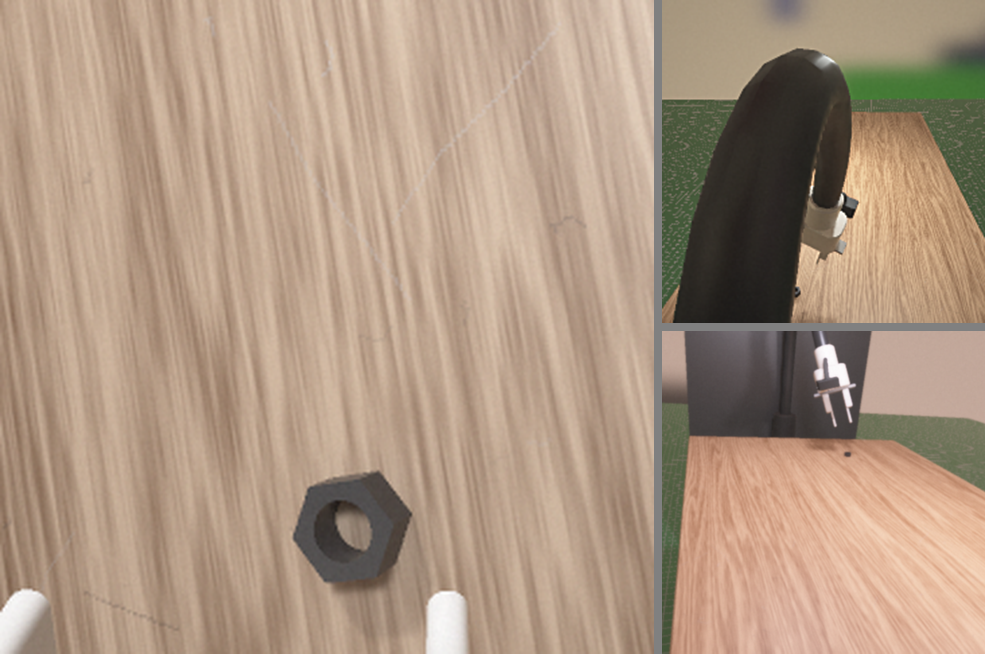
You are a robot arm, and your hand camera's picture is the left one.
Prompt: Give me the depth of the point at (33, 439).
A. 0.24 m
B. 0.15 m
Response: A

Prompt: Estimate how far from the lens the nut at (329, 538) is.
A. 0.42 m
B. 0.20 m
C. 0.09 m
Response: B

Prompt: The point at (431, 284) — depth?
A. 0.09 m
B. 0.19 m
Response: B

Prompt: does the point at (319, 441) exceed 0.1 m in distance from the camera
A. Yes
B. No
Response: A

